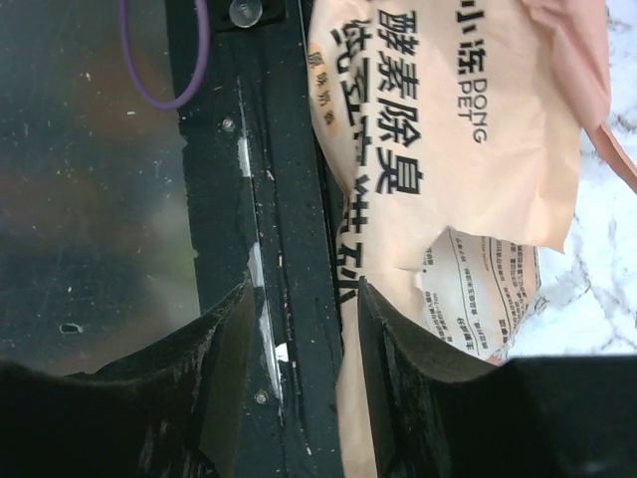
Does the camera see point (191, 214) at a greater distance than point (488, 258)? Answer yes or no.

yes

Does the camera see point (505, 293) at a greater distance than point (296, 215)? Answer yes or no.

no

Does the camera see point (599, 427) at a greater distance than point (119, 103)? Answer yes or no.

no

